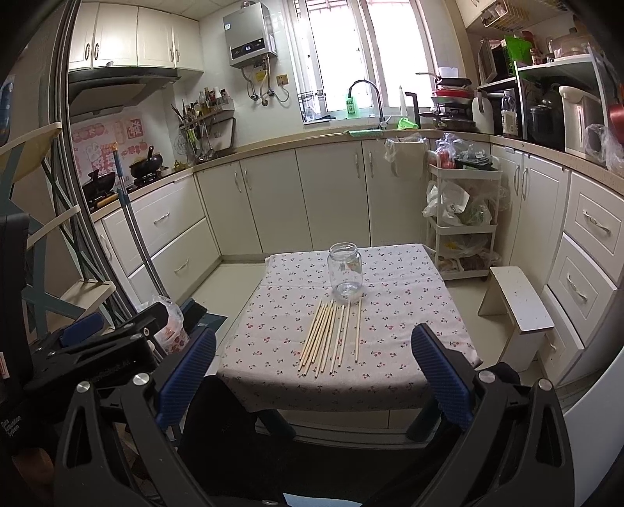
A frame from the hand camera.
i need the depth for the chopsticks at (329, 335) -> around 489 mm
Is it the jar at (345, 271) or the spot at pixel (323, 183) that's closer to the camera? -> the jar at (345, 271)
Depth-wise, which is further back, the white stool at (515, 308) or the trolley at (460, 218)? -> the trolley
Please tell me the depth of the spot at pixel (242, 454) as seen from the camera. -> around 305 mm
